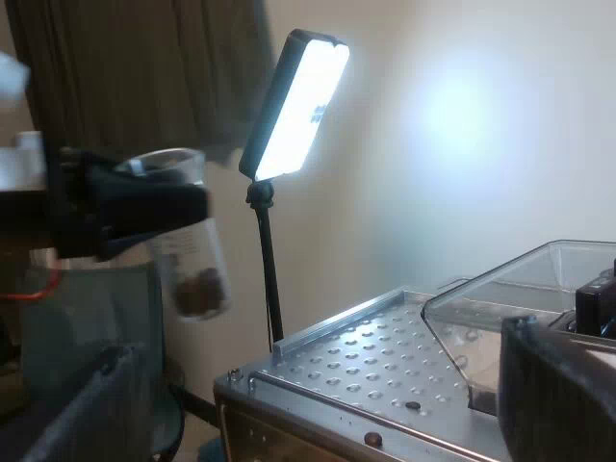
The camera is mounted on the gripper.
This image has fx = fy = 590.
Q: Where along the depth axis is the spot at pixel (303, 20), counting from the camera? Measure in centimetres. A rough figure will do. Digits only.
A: 153
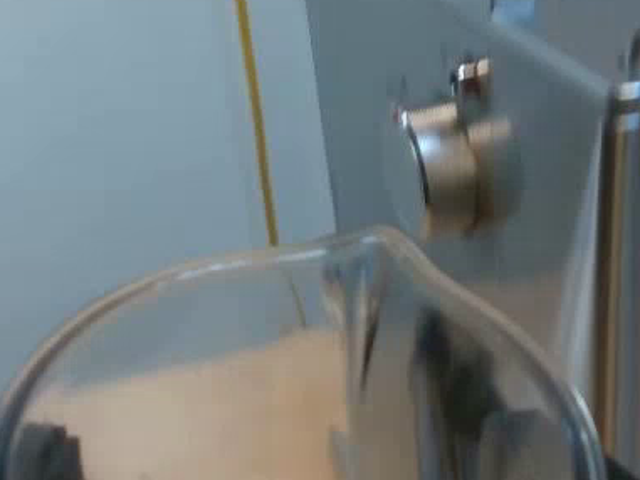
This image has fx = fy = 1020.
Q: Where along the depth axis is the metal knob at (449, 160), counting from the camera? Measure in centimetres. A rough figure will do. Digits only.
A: 27
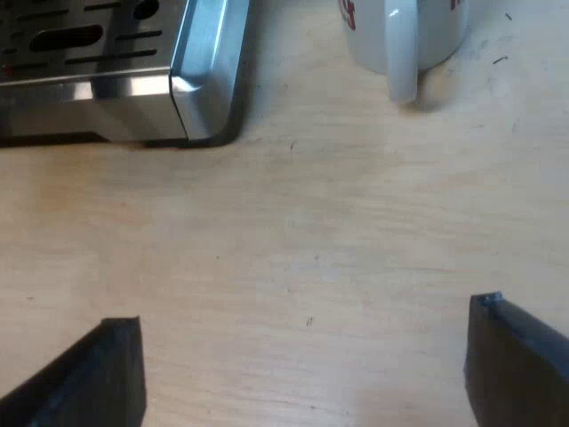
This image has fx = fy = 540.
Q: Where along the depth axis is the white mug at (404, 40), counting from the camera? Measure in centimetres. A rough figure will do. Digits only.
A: 28
